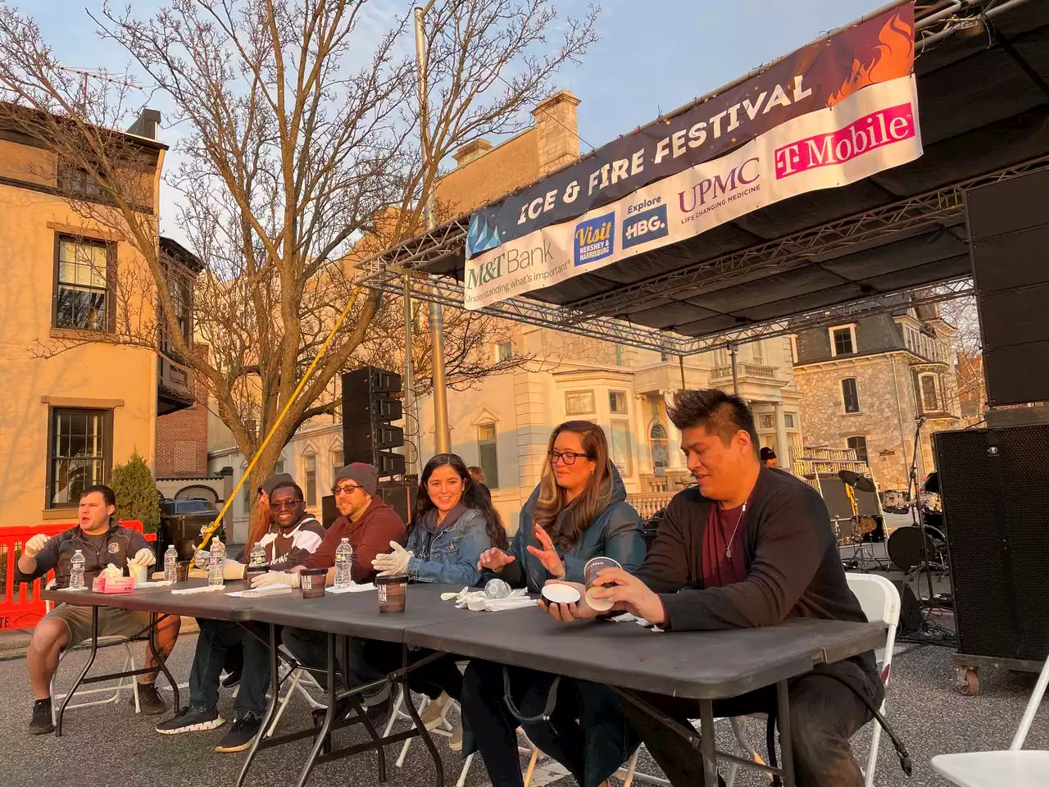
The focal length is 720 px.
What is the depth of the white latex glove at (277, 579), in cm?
398.4
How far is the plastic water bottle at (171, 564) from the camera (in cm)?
486.7
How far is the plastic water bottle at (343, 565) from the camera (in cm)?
379.7
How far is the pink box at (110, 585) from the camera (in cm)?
435.4
